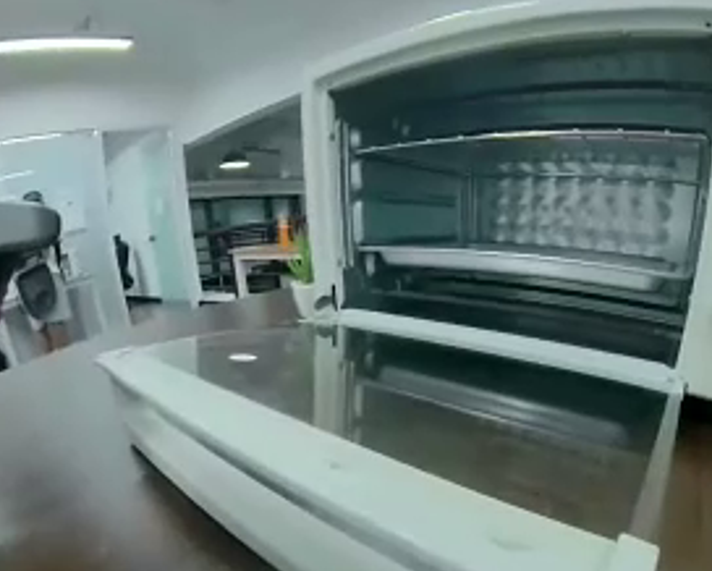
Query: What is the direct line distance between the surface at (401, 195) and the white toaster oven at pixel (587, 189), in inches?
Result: 8.8 inches
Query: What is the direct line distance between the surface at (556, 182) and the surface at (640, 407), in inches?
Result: 14.9 inches
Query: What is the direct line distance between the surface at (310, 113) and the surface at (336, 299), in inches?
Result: 7.1 inches
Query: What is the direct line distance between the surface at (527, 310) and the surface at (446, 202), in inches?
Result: 9.9 inches
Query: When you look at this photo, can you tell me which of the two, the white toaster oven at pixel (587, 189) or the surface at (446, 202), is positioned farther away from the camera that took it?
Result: the surface at (446, 202)
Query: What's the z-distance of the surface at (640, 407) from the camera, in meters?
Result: 0.167 meters
